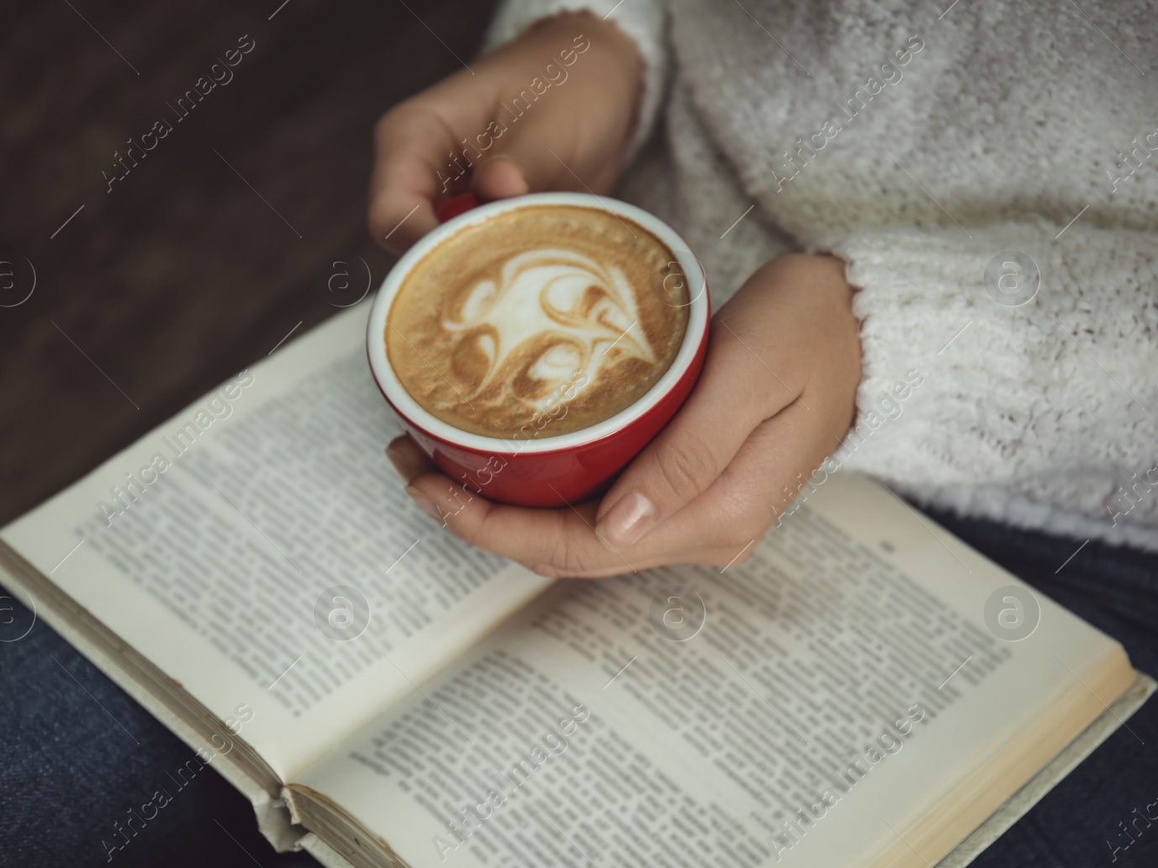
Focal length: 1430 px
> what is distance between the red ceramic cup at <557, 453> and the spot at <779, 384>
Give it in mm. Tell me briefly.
roughly 70mm
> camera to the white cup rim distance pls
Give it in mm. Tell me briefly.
Close to 376mm.
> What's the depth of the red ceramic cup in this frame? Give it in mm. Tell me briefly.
Roughly 377mm.
